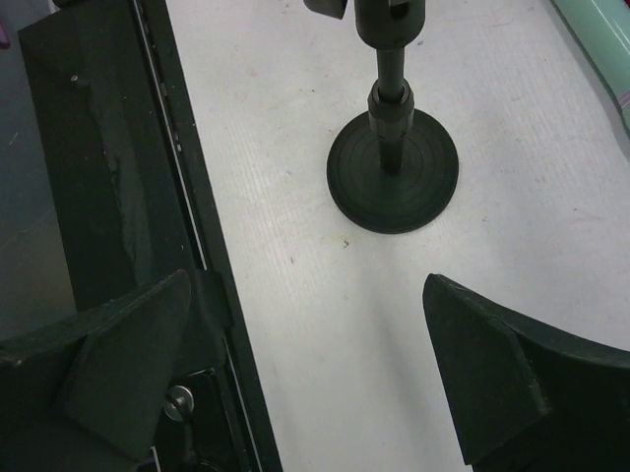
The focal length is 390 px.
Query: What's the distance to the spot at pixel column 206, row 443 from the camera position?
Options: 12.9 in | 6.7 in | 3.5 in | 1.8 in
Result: 12.9 in
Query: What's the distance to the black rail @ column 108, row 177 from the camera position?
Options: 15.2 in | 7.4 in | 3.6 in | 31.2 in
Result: 15.2 in
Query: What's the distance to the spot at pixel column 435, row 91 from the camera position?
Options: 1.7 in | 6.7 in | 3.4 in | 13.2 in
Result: 13.2 in
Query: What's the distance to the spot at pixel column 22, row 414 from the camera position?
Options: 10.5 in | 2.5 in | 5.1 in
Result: 2.5 in
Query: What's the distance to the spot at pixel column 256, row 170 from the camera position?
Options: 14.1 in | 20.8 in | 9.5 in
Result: 14.1 in
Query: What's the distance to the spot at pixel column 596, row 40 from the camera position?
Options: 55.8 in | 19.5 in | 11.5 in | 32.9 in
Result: 11.5 in
